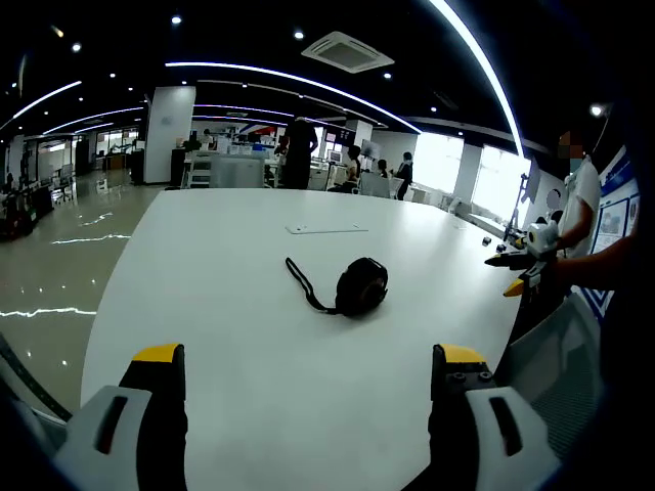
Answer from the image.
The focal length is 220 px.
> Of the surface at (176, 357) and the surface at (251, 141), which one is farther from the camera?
the surface at (251, 141)
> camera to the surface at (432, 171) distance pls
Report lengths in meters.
5.45 m
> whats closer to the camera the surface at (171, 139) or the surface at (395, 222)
the surface at (395, 222)
